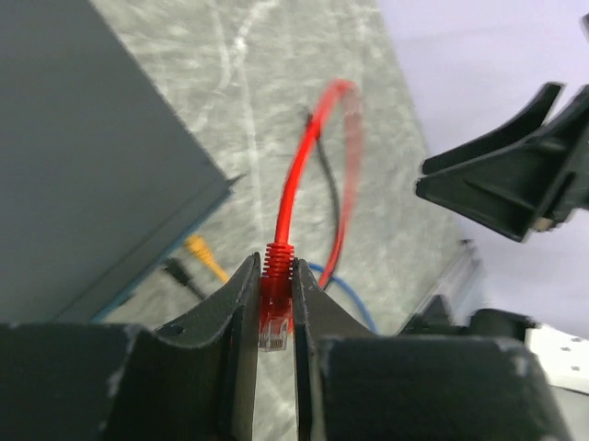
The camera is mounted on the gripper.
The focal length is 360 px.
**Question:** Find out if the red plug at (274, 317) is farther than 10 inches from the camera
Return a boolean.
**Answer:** False

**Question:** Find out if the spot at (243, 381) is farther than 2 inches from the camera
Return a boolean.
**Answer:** True

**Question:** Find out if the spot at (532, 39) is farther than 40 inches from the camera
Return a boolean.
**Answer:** False

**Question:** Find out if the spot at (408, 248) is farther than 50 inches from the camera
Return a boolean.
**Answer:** False

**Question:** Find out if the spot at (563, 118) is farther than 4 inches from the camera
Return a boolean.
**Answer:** True

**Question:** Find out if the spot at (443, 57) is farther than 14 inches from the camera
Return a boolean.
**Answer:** True

